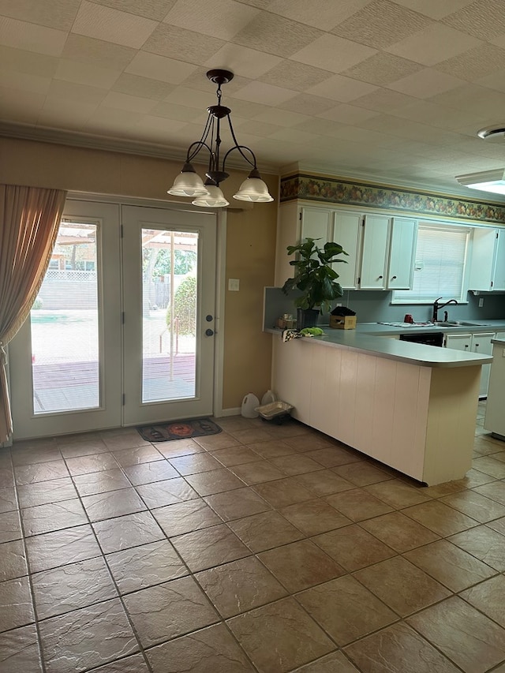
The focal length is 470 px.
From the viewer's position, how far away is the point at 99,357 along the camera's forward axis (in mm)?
4145

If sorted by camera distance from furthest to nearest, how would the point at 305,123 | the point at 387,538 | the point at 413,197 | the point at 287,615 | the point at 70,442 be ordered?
the point at 413,197 > the point at 70,442 > the point at 305,123 > the point at 387,538 > the point at 287,615

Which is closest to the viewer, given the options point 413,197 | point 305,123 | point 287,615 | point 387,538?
point 287,615

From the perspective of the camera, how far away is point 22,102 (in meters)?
3.03

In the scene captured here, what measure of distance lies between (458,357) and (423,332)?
1.83 m

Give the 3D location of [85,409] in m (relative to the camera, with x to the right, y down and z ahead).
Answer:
(-1.48, 0.64, 4.16)

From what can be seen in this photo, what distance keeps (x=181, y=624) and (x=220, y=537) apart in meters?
0.67

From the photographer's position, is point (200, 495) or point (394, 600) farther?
point (200, 495)

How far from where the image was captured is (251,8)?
1.86 metres

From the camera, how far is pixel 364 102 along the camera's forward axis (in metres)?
2.85

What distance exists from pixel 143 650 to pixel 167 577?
1.46 ft

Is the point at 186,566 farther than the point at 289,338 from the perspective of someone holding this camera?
No

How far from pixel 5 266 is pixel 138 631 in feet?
9.12

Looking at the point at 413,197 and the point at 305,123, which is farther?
the point at 413,197

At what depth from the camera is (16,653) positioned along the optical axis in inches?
71.6

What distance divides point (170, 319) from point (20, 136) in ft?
6.16

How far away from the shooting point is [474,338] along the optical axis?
17.8 ft

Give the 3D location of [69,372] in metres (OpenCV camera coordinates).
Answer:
(-1.58, 0.31, 4.05)

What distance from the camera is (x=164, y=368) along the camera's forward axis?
4473 millimetres

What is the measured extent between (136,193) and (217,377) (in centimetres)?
190

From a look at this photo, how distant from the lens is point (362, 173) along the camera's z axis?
4.77 meters

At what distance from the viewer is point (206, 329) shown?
461 centimetres

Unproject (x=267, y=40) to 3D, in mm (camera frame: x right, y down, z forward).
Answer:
(66, -1334, 2119)
